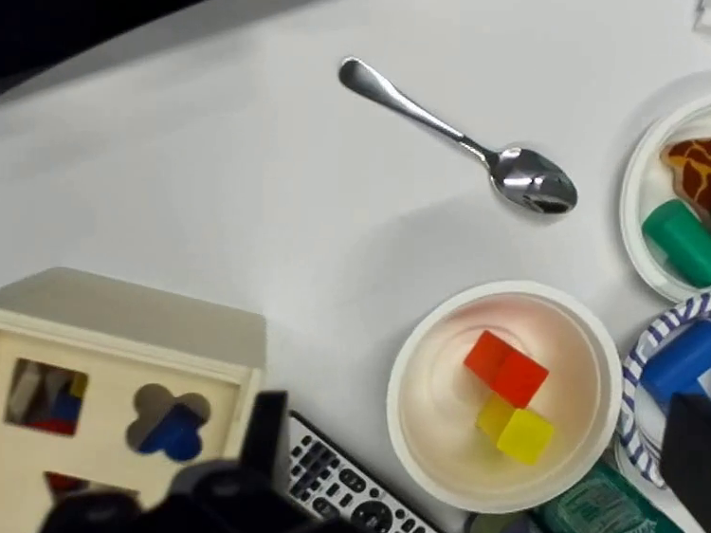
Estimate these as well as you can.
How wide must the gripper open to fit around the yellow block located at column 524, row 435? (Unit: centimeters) About 2.9 centimeters.
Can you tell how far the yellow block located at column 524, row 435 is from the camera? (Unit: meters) About 0.436 meters.
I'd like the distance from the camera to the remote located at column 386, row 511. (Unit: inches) About 19.4 inches.
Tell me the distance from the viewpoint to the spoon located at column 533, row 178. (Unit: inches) About 17.9 inches.
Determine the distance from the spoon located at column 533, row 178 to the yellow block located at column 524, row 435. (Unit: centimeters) About 16.7 centimeters.
